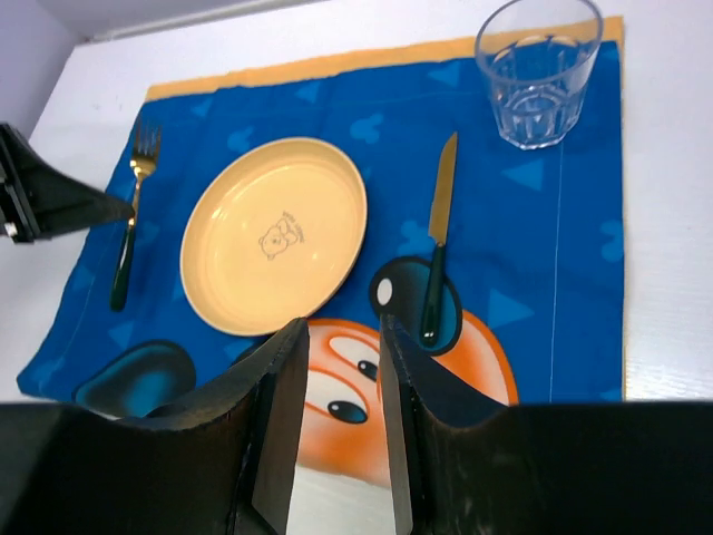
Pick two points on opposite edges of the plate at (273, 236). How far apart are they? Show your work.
Physical size ≈ 19.7 cm
Opposite edges: (197, 313), (350, 160)
Apparent size = √((350 - 197)² + (313 - 160)²) = 216 px
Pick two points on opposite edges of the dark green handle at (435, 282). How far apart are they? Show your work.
Physical size ≈ 8.4 cm
Opposite edges: (427, 346), (440, 244)
Apparent size = √((440 - 427)² + (346 - 244)²) = 103 px
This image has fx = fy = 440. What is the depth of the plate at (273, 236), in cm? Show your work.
Depth = focal length × physical size / apparent size = 440 × 19.7 / 216 = 40.1 cm
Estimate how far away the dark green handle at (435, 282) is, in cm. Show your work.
Depth = focal length × physical size / apparent size = 440 × 8.4 / 103 = 35.9 cm
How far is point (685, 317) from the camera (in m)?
0.287
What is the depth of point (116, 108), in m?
0.619
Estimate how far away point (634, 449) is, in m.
0.032
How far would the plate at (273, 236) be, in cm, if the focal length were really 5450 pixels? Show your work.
Depth = focal length × physical size / apparent size = 5450 × 19.7 / 216 = 497.1 cm
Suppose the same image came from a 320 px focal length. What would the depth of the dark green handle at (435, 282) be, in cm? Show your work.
Depth = focal length × physical size / apparent size = 320 × 8.4 / 103 = 26.1 cm
